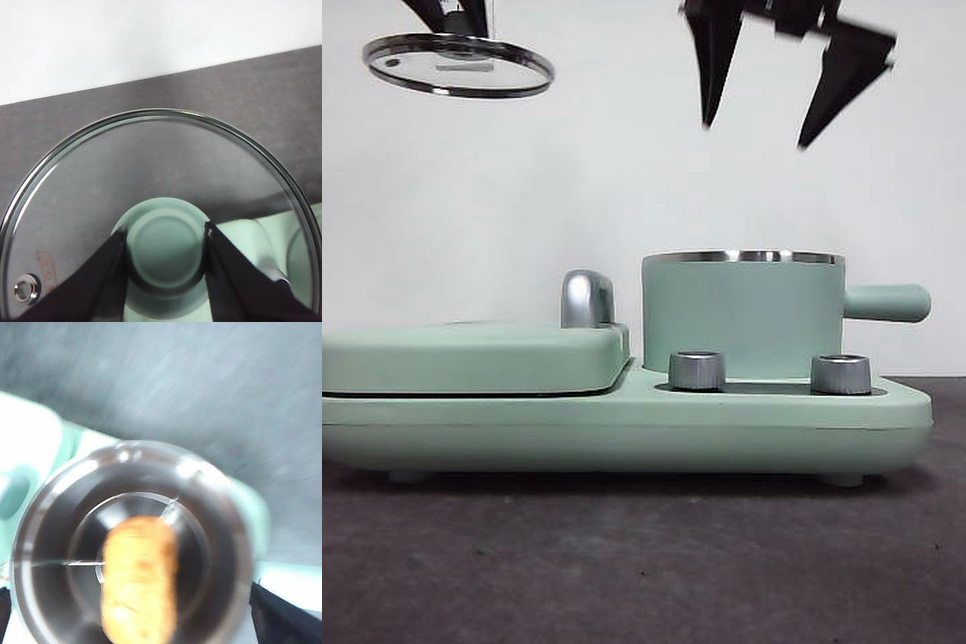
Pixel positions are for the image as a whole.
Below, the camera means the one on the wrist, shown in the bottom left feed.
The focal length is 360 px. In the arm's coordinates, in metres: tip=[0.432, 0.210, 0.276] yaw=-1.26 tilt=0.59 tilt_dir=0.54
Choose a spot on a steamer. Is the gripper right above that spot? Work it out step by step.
Steamer: pixel (132, 561)
Spot straight below the gripper: (153, 592)
Error right in the picture ≈ -0.012 m
Error up in the picture ≈ 0.019 m
Picture right, in the arm's axes = (cos(yaw), sin(yaw)) = (cos(-1.26), sin(-1.26)) = (0.306, -0.952)
Picture up, in the arm's axes = (-sin(yaw), cos(yaw)) = (0.952, 0.306)
Move = error right × picture right + error up × picture up = -0.012 × (0.306, -0.952) + 0.019 × (0.952, 0.306) = (0.014, 0.017) m
Target = tip + move = (0.432, 0.210) + (0.014, 0.017) = (0.446, 0.227) m
Distance to move = √(0.014² + 0.017²) = 0.022 m
Lined up (within 0.02 m)? 0.022 ≥ 0.02, so no
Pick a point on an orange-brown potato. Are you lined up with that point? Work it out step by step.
Orange-brown potato: pixel (139, 583)
Spot straight below the gripper: (153, 592)
Error right in the picture ≈ -0.008 m
Error up in the picture ≈ 0.006 m
Picture right, in the arm's axes = (cos(yaw), sin(yaw)) = (cos(-1.26), sin(-1.26)) = (0.306, -0.952)
Picture up, in the arm's axes = (-sin(yaw), cos(yaw)) = (0.952, 0.306)
Move = error right × picture right + error up × picture up = -0.008 × (0.306, -0.952) + 0.006 × (0.952, 0.306) = (0.003, 0.009) m
Target = tip + move = (0.432, 0.210) + (0.003, 0.009) = (0.435, 0.219) m
Distance to move = √(0.003² + 0.009²) = 0.009 m
Lined up (within 0.02 m)? 0.009 < 0.02, so yes
